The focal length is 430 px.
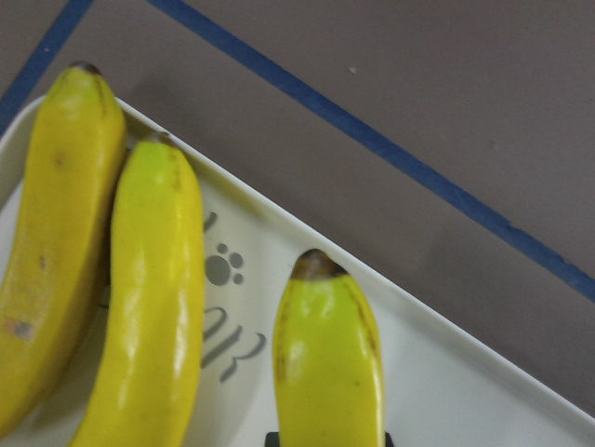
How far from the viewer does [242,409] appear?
0.675ft

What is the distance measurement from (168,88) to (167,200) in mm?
71

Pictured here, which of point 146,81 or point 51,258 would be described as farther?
point 146,81

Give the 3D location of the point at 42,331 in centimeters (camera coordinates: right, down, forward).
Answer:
(-9.9, 4.1, 16.7)

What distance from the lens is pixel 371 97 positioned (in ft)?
0.707

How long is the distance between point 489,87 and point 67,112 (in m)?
0.195

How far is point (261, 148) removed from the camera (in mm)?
212

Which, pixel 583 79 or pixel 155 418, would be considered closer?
pixel 155 418

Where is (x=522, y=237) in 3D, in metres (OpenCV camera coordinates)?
(0.113, 0.006, 0.217)

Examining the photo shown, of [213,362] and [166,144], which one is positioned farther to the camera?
[213,362]

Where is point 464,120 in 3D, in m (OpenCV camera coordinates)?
(0.084, -0.053, 0.217)

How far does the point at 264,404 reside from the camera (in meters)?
0.206

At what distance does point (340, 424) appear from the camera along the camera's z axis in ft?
0.436

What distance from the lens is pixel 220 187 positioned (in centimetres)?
20.7

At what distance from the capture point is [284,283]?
209mm

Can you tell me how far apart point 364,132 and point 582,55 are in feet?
0.398

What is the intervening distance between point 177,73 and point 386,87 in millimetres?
103

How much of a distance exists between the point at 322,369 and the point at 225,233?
9.4 centimetres

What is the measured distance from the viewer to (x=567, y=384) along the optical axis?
21.5 cm

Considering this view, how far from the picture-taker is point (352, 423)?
13.3 cm

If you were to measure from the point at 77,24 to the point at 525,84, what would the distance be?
0.737ft
